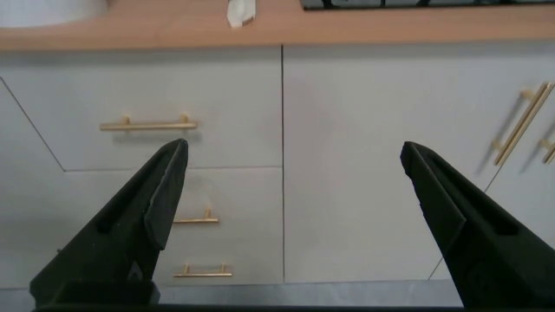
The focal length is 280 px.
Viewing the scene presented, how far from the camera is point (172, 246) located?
2.190ft

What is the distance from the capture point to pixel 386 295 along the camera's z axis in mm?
848

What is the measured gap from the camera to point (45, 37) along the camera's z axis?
332 mm

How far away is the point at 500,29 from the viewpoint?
32.8 cm

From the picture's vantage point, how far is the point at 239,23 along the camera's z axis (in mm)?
329

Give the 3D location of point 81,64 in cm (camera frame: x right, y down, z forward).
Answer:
(-25.2, -11.9, 36.3)

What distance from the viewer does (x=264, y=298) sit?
85.4 cm

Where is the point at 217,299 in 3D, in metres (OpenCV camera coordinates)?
(-0.177, 0.440, 0.861)

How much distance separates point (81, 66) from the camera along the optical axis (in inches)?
14.37

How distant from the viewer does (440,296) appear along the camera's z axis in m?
0.843

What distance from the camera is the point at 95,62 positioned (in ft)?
1.185
